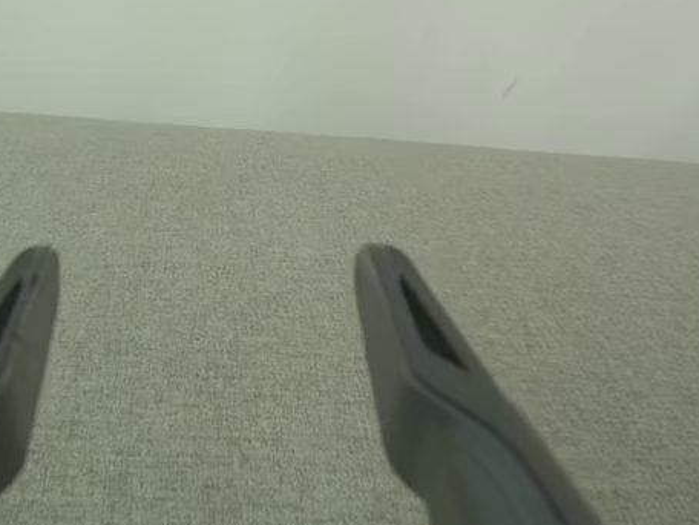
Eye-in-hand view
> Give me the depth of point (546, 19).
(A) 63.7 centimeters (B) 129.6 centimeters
(A)
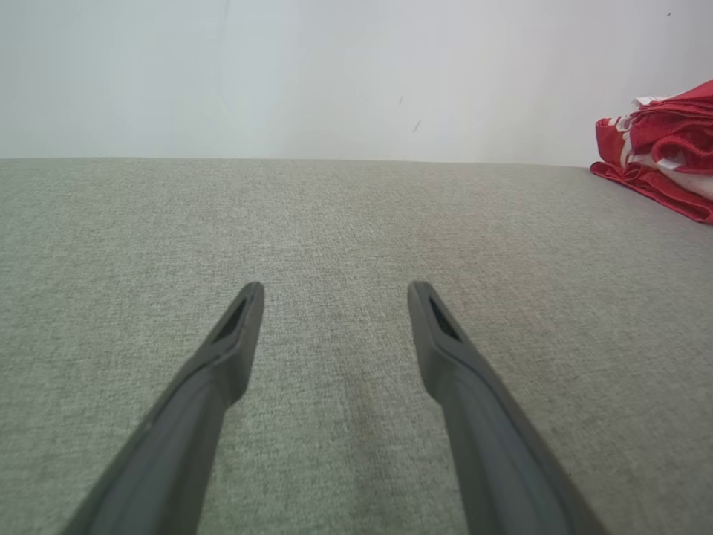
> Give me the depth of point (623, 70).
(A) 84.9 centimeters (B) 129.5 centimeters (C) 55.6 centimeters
(C)
